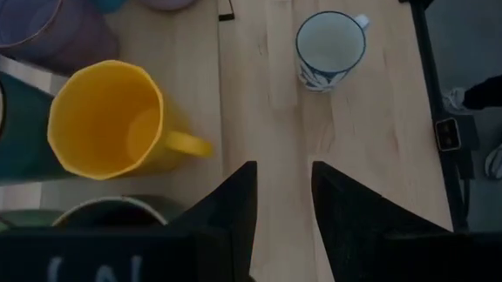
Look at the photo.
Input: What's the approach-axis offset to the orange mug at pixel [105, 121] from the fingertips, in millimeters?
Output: The forward offset of the orange mug at pixel [105, 121] from the gripper's fingertips along the gripper's axis is 141mm.
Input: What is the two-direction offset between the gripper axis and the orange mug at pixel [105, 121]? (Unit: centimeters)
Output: To center the orange mug at pixel [105, 121] on the tool axis, the gripper moves 15.3cm left and 2.5cm down.
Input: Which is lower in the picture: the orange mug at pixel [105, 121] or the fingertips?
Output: The fingertips are lower in the picture.
